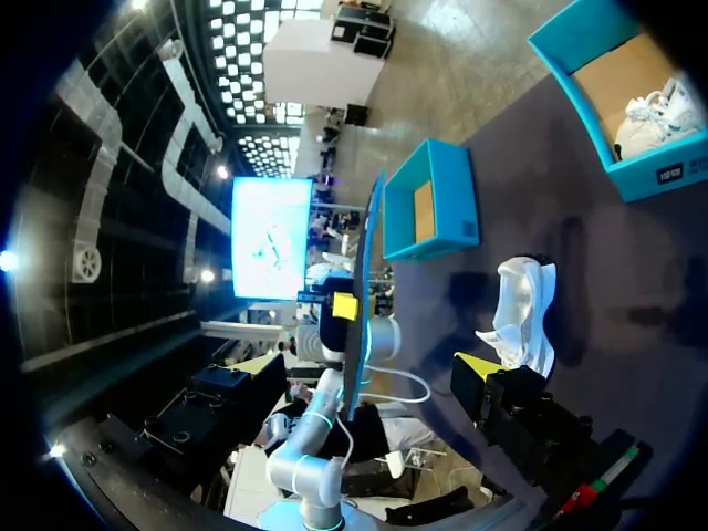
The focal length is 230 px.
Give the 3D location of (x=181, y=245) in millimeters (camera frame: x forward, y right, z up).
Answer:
(4619, -4916, 710)

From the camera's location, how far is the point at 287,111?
541.5cm

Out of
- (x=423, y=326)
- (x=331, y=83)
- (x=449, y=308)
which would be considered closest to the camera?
(x=449, y=308)

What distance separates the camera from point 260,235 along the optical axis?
1707mm

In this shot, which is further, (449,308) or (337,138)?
(337,138)

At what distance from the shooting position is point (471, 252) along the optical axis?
23.69 inches

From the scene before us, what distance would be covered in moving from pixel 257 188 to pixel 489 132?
5.340ft

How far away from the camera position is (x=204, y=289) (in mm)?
5613

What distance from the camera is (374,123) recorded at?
4.342 metres

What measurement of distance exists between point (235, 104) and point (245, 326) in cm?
663.5

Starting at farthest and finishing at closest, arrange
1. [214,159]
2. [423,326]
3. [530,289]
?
[214,159]
[423,326]
[530,289]

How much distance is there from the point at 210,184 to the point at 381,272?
5.880m

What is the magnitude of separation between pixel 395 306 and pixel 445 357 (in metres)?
0.450

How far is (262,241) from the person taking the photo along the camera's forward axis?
5.681 ft

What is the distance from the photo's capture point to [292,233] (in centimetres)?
177.8

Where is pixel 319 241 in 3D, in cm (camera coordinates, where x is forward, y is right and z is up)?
(513.6, -113.7, 68.5)

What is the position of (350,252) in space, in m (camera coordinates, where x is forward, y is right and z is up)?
(4.438, -0.374, 0.370)

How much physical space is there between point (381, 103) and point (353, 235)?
2929 mm

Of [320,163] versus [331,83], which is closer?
[331,83]

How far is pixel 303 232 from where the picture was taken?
5.899 feet

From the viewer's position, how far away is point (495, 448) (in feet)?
1.317

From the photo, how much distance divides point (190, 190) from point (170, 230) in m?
1.278

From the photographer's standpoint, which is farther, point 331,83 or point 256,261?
point 331,83
